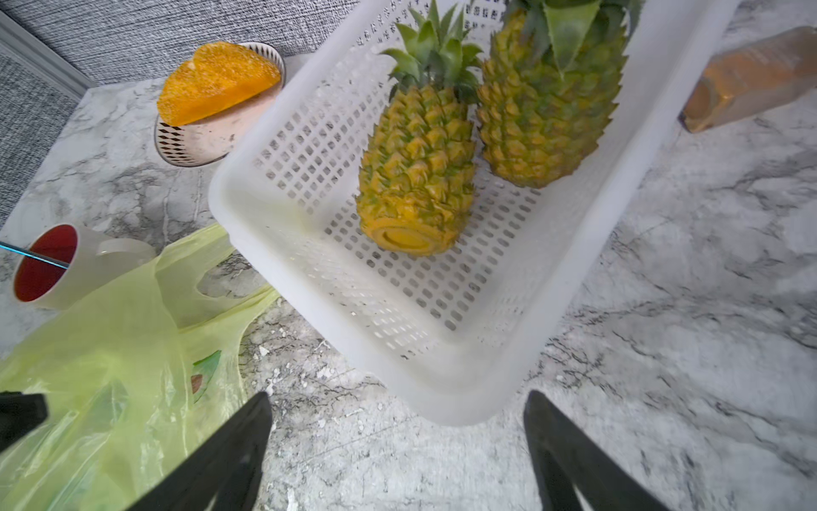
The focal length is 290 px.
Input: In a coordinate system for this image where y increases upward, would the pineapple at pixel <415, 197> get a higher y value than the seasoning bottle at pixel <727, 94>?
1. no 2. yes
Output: 1.
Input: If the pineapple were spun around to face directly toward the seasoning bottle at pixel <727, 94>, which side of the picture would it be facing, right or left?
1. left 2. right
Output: 2.
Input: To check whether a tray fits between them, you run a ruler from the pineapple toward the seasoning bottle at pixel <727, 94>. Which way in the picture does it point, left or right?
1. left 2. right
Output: 2.
